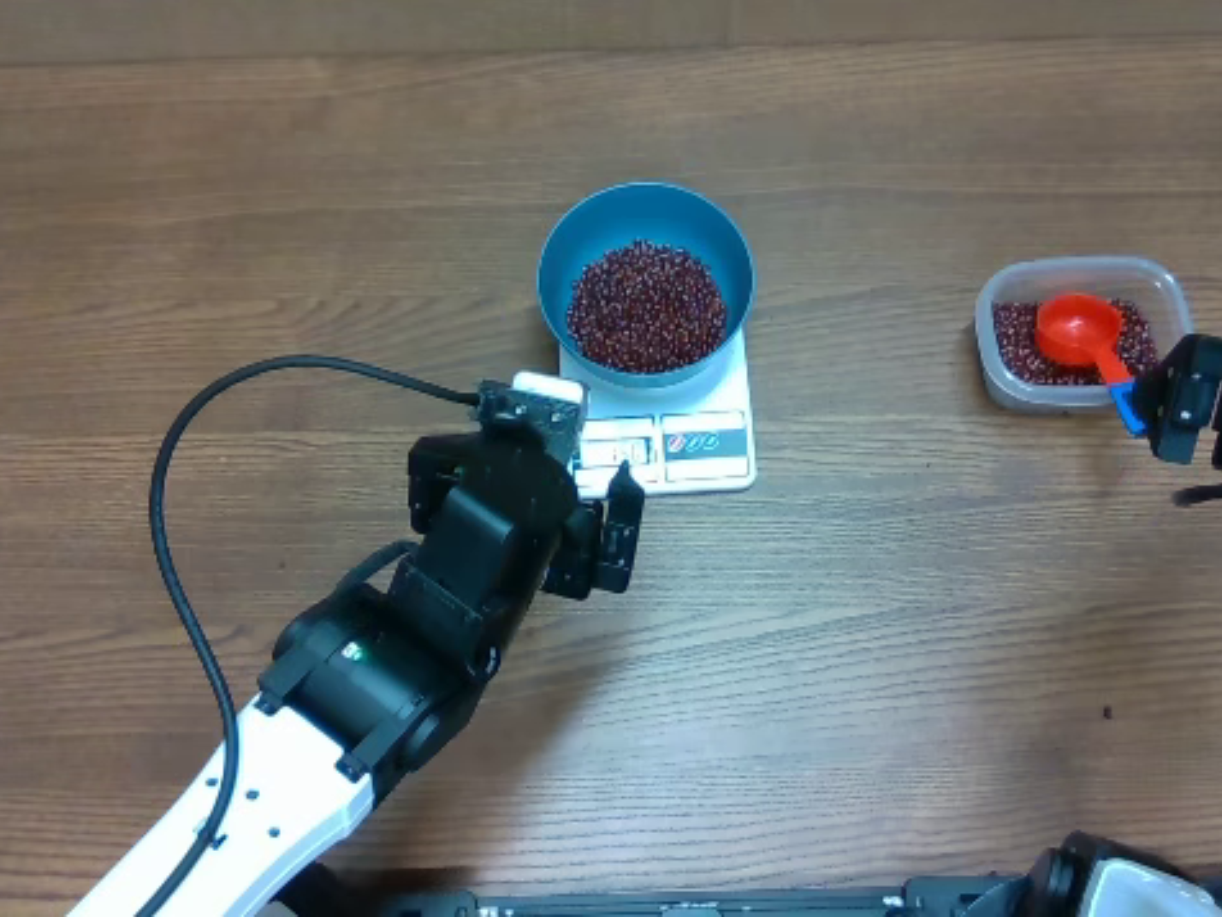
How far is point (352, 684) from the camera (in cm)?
51.4
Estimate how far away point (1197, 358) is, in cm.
60.3
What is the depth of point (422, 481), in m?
0.696
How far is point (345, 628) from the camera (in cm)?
53.0
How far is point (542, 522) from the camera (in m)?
0.540
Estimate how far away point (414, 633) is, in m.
0.563
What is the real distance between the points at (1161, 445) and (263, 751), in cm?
46.8
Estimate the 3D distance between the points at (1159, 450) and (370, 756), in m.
0.425
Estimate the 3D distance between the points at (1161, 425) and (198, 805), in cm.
50.1
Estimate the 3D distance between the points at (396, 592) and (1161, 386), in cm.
43.3
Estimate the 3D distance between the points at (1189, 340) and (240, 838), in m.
0.511
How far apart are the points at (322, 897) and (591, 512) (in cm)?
28.0
